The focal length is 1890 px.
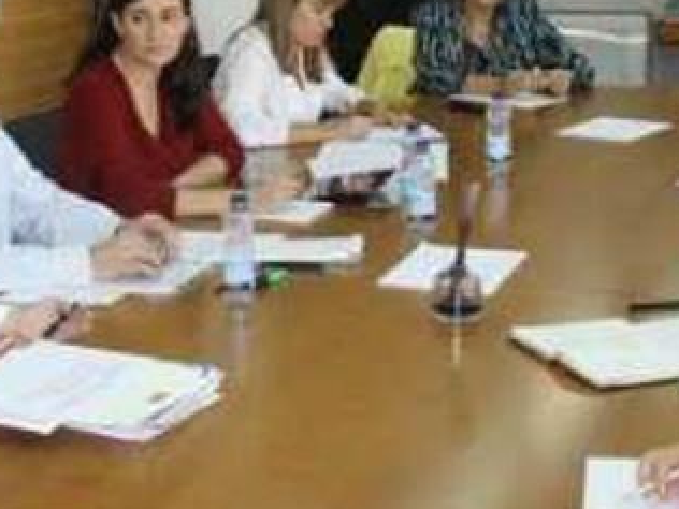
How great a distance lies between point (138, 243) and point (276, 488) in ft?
3.85

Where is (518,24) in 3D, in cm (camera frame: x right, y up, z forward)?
(56, 72, 600)

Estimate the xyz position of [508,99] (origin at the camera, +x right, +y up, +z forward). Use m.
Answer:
(0.49, 0.45, 5.54)

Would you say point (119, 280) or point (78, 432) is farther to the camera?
point (119, 280)

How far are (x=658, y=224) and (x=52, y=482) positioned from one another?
1.97 metres

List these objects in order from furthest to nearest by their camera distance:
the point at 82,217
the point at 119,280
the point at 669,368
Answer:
1. the point at 82,217
2. the point at 119,280
3. the point at 669,368

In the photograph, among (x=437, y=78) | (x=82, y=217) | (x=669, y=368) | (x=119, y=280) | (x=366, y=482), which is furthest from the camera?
(x=437, y=78)

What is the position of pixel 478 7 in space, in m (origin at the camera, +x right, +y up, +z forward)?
(0.43, 0.77, 5.93)

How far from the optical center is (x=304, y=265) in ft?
11.6

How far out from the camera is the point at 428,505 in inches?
90.6

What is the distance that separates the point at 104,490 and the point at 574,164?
257cm

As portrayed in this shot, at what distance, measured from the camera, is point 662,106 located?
5622 mm

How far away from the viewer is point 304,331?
10.1ft

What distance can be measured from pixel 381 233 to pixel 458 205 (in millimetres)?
337

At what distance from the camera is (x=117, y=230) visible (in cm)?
379

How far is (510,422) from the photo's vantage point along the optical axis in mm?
2639

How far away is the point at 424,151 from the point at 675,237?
649mm

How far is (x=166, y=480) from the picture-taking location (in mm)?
2357

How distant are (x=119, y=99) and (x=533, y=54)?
2.00 m

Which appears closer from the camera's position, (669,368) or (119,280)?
(669,368)

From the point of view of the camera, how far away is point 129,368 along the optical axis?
271cm

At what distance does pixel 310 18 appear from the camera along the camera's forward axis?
17.3 ft
